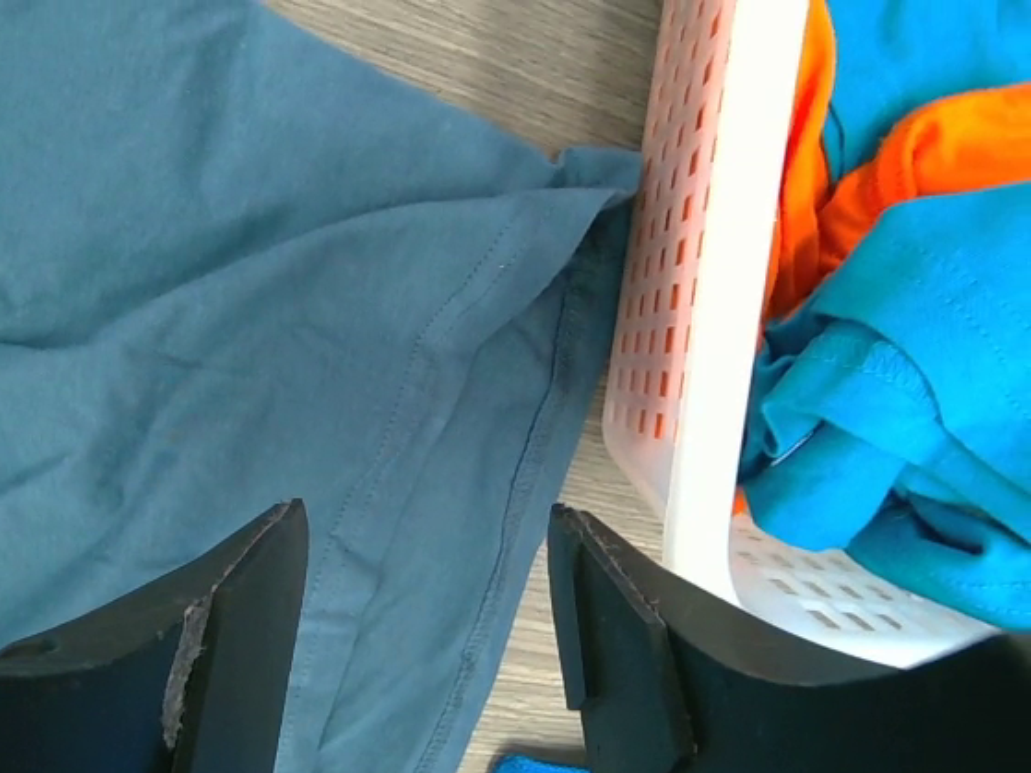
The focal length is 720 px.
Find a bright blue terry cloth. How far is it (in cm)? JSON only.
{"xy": [889, 441], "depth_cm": 15.6}
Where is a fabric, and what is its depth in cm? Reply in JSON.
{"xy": [189, 275], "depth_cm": 19.8}
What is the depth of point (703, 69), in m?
0.17
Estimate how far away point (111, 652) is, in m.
0.07
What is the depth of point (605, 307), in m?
0.23
